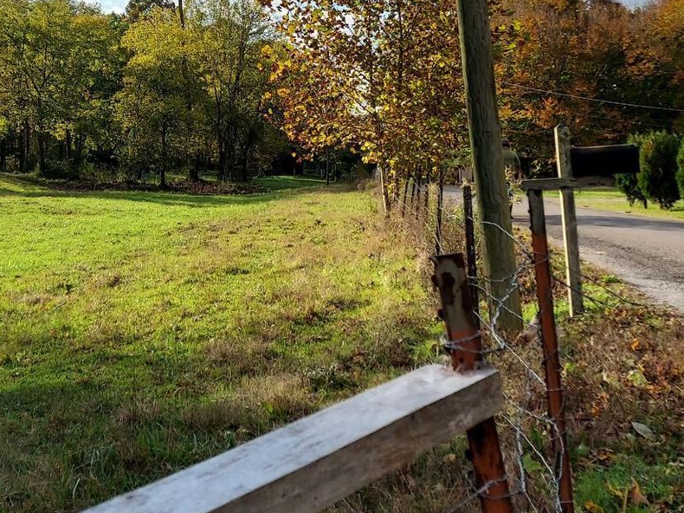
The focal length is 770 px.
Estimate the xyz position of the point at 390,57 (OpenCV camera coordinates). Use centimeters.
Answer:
(64, -274, 1046)

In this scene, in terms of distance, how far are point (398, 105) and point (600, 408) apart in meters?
5.34

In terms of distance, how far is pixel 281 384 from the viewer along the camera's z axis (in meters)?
6.85

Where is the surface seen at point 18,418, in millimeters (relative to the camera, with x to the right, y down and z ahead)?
(-2696, 1317, 6456)

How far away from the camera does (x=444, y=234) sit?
12.2 m

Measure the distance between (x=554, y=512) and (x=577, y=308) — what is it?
4.66m

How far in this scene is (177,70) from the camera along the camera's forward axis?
38.9m

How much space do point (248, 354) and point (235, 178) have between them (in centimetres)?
3705

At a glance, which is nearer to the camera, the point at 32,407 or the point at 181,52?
the point at 32,407

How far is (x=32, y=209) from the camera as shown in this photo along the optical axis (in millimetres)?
24306

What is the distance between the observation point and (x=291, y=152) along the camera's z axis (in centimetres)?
4981

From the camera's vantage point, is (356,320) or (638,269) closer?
(356,320)

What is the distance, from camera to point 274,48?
11137 millimetres

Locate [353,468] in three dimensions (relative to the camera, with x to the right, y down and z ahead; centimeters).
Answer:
(1, 44, 177)

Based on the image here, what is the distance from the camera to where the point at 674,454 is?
5.60 meters

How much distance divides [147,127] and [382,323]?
32.6 meters

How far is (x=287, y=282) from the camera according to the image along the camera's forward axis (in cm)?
1132

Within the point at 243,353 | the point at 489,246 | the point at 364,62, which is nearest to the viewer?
the point at 489,246

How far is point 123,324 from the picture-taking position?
9387 millimetres

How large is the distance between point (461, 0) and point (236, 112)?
3592 cm

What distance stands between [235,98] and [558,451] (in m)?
38.8

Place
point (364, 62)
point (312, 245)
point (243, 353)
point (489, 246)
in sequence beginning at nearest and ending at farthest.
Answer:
1. point (489, 246)
2. point (243, 353)
3. point (364, 62)
4. point (312, 245)

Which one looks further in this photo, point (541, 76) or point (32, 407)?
point (541, 76)
